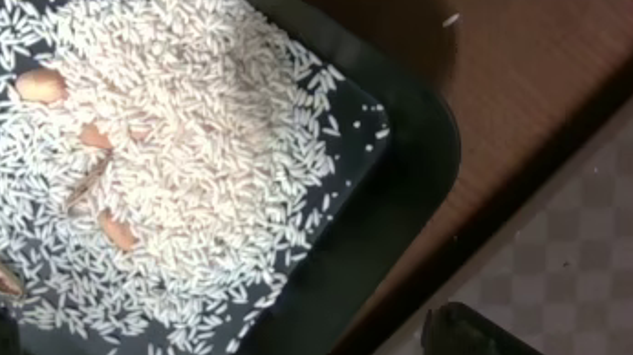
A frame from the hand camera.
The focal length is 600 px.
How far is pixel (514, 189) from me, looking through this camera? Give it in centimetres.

Roughly 23.9cm from the viewpoint.

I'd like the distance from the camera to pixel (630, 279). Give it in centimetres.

It's about 25.3cm away.

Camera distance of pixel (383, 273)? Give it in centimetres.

About 19.2cm from the camera.

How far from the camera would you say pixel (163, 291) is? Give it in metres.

Depth: 0.223m.

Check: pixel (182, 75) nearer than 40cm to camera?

Yes.

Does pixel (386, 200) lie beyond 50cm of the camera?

No.

